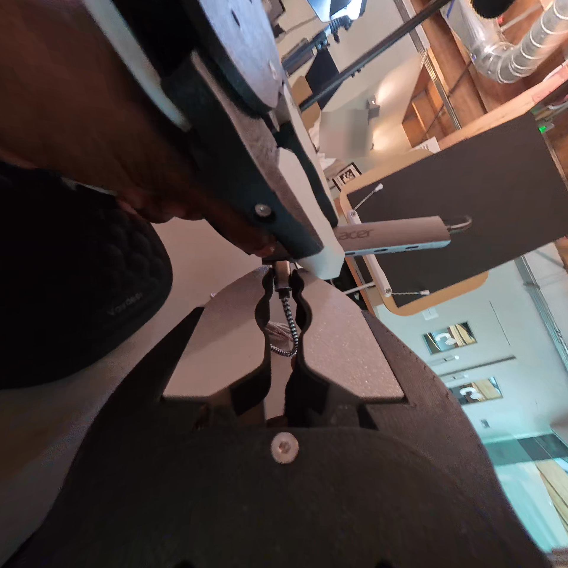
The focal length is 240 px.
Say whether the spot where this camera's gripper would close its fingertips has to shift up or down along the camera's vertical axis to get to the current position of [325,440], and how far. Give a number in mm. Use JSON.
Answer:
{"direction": "down", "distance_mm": 42}

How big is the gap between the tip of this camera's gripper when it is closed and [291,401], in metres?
0.186

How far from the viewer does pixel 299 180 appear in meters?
0.093

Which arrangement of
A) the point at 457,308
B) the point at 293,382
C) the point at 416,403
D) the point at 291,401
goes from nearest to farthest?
the point at 416,403 → the point at 291,401 → the point at 293,382 → the point at 457,308

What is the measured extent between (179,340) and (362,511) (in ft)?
0.215

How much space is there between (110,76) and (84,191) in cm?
10.7

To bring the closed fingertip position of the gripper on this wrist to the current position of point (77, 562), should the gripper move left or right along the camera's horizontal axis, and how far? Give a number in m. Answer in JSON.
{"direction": "left", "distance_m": 0.032}

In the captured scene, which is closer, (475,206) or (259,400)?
(259,400)

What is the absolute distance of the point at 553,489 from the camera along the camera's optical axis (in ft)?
12.382

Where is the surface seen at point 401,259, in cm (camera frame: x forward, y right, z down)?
(53.6, 26.5, -5.6)

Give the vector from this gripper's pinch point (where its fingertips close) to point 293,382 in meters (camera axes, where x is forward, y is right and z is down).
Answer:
(0.146, 0.012, 0.129)

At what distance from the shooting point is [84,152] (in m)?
0.068

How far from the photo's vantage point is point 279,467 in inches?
1.86

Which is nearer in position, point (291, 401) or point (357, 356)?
point (357, 356)

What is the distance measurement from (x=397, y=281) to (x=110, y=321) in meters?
0.541

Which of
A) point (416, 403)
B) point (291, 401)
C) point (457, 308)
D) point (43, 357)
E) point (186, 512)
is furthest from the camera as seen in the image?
point (457, 308)

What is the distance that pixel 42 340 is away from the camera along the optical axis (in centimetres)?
10.0

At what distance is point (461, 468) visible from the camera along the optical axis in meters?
0.050

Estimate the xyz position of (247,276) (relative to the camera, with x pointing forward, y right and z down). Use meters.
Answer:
(0.115, -0.018, -0.003)

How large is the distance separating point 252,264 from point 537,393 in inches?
240.10

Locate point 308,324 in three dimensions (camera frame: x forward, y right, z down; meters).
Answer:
(0.088, 0.009, 0.015)

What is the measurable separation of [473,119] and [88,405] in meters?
5.465

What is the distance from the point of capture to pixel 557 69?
225.7 cm

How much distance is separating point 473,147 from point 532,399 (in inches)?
228.40

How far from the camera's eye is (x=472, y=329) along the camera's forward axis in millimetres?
4264

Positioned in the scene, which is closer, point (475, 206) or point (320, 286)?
point (320, 286)

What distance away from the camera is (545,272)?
378.3 centimetres
